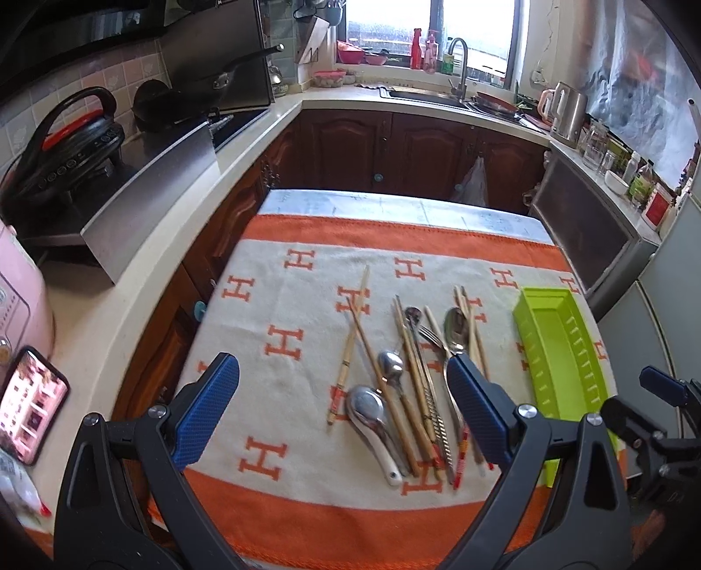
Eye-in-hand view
### What's the camera's distance to point (536, 97)? I need it in centimeters. Just the number.
103.2

### How far back from the lens is point (421, 78)? I need it in centimeters. Just the number.
115.6

### For this image, determine the depth of point (297, 466). I need it in centimeters. Just the number.
22.9

### Is point (536, 82) or point (205, 277) the nearer one?
point (205, 277)

### How far is point (302, 275) from where the picture was taken? I need it in centimeters. Just the number.
40.7

### Say the depth of point (369, 74). I need it in centimeters. Just the number.
117.4

### Estimate, in the real 3D scene, the distance from point (297, 466) to point (205, 277). I need it in centimeters. Just the number.
36.2

### Could you work out the distance between point (369, 74) and point (421, 78)? I need it in centimeters. Just the number.
29.3

